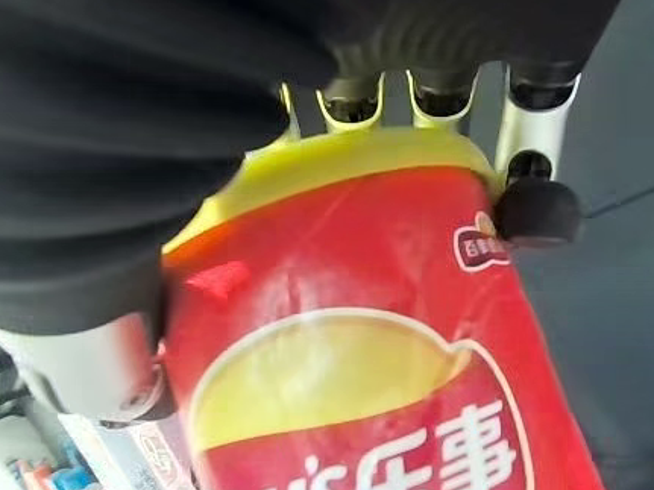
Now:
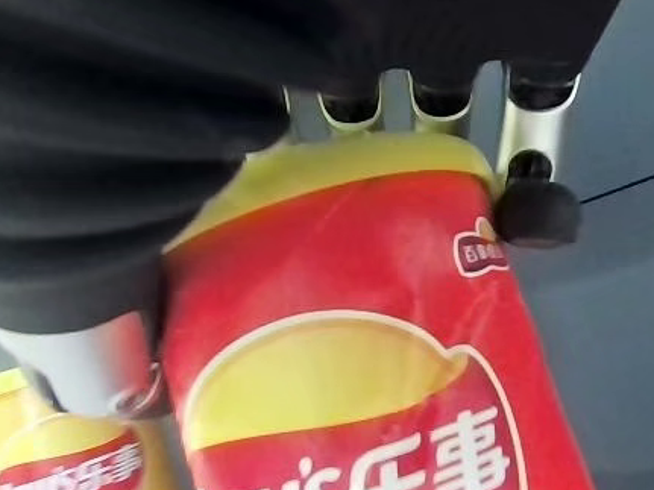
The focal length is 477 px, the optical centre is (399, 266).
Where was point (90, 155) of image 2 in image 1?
on the gripper
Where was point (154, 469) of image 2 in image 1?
hidden
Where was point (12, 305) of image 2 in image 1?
on the gripper
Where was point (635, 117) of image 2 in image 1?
out of view
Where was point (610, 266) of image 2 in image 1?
out of view
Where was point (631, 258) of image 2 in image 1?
out of view
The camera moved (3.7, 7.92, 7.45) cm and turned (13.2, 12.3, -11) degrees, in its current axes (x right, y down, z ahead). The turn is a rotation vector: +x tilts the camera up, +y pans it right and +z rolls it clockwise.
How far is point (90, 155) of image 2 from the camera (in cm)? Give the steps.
In image 1: it moves with the camera, so can't triangulate
Depth by eye ~ 5.4 cm
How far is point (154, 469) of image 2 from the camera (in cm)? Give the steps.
In image 1: hidden, so can't triangulate
Depth by eye ~ 18.7 cm
